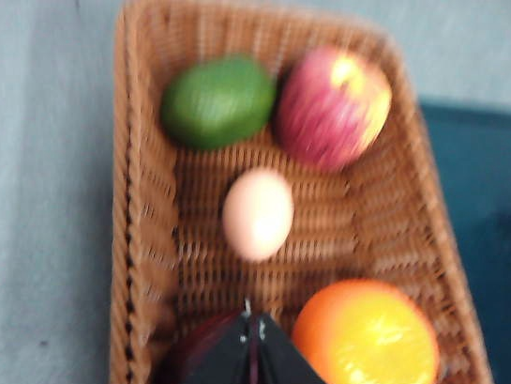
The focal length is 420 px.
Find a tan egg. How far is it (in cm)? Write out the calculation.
Pixel: (257, 213)
Edge pixels: (258, 167), (258, 262)
Apparent size = 262 - 167 = 95 px
Physical size ≈ 5.9 cm
Distance = focal length × physical size / apparent size = 420 × 5.9 / 95 = 26.1 cm
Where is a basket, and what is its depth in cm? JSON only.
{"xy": [142, 235], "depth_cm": 21.3}
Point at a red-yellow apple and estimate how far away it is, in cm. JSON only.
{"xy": [332, 105], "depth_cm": 25.4}
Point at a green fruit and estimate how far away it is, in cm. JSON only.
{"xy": [217, 100], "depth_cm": 25.1}
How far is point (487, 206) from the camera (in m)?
0.362
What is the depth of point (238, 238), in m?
0.250
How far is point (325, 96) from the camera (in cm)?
25.5
